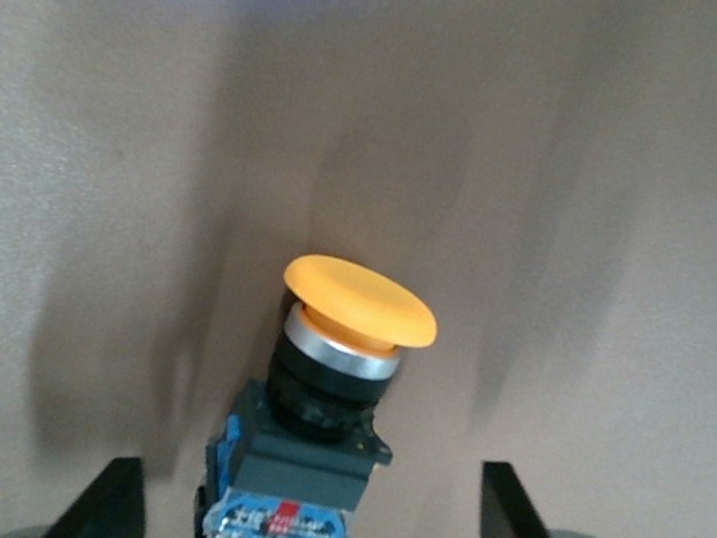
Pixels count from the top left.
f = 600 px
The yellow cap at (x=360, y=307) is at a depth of 13.2 cm.
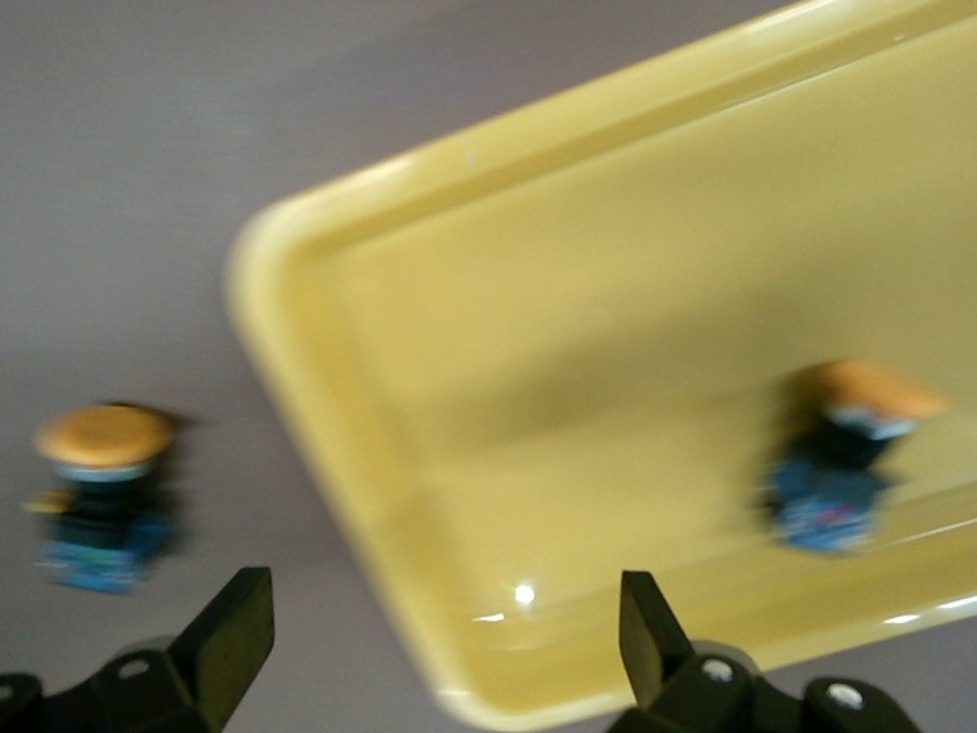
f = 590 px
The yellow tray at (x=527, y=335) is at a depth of 24.6 cm.
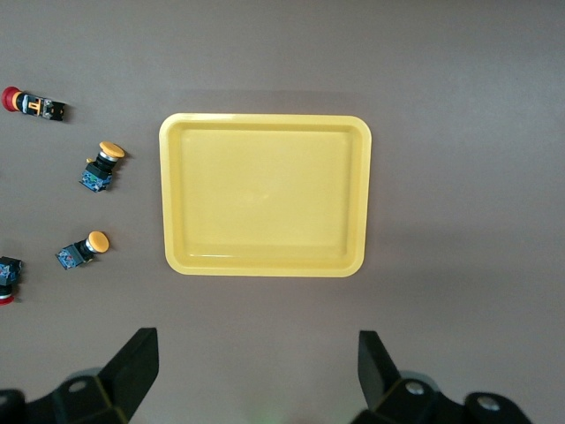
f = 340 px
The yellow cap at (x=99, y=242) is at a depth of 58.2 cm.
